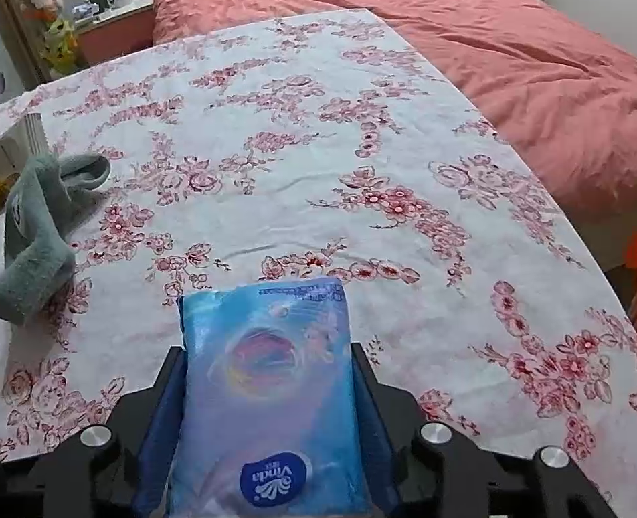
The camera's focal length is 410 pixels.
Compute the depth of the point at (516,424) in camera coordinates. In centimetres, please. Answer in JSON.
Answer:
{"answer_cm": 11.3}
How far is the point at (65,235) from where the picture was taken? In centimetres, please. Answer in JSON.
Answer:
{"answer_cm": 17.8}
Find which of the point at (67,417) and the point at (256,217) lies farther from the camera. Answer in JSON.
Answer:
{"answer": "point at (256,217)"}
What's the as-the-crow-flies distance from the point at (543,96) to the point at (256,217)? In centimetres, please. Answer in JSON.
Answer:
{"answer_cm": 74.3}
